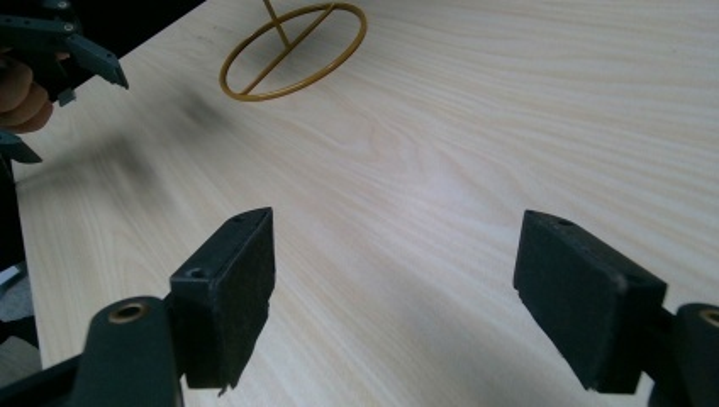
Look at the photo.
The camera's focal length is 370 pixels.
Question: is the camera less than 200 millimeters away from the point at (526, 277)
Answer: yep

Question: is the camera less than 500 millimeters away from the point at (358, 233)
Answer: yep

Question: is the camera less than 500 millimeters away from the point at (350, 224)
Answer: yep

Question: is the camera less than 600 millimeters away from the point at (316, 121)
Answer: yep

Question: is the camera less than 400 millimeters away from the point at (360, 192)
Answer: yep

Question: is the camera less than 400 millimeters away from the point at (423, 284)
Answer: yep

